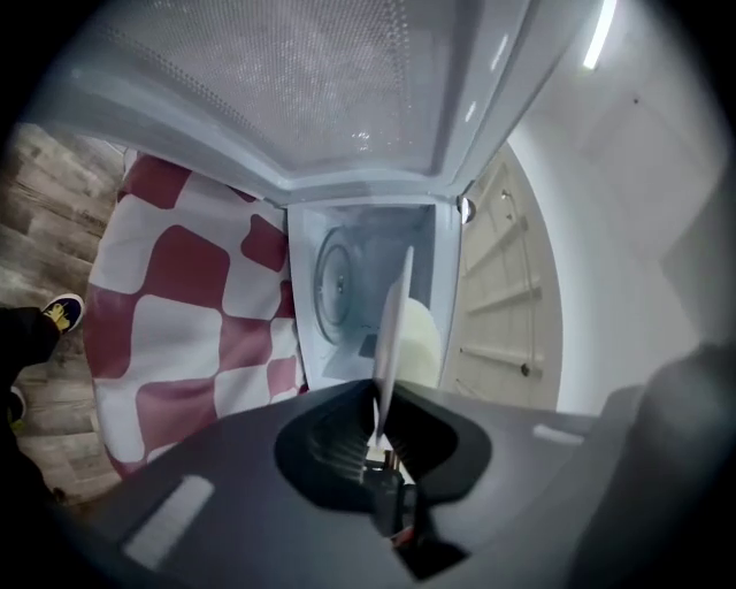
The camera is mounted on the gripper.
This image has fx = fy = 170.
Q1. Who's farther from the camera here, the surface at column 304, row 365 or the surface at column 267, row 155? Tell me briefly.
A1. The surface at column 304, row 365 lies farther out.

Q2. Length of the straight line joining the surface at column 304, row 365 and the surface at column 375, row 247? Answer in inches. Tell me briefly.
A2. Roughly 13.9 in in a straight line.

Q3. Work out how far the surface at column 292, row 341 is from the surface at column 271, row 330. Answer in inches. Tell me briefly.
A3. That's roughly 2.3 in.

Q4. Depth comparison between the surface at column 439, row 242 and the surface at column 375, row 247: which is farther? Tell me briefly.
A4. That would be the surface at column 375, row 247.

